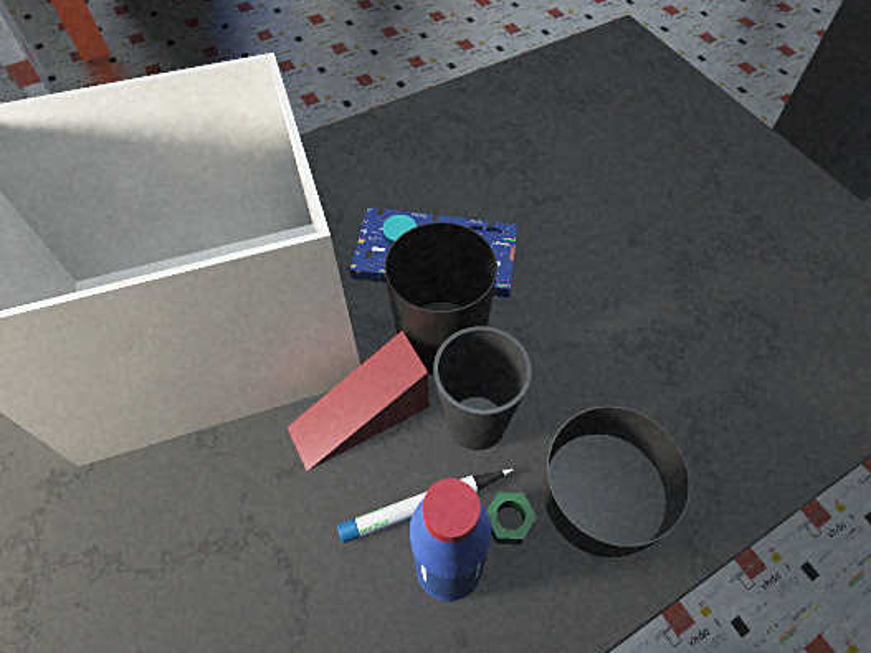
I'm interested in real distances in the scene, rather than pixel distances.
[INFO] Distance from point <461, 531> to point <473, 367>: 175 millimeters
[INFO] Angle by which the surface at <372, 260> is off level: 0 degrees
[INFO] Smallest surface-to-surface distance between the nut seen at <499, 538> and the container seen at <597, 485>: 10 millimeters
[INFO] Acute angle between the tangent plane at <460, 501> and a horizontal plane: 0 degrees
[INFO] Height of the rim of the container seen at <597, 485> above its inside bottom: 45 millimeters
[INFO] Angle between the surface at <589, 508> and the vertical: 90 degrees
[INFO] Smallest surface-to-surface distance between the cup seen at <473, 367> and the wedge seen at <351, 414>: 10 millimeters
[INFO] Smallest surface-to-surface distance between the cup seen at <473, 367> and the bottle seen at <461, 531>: 53 millimeters
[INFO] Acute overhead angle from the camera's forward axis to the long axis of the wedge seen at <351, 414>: 62 degrees
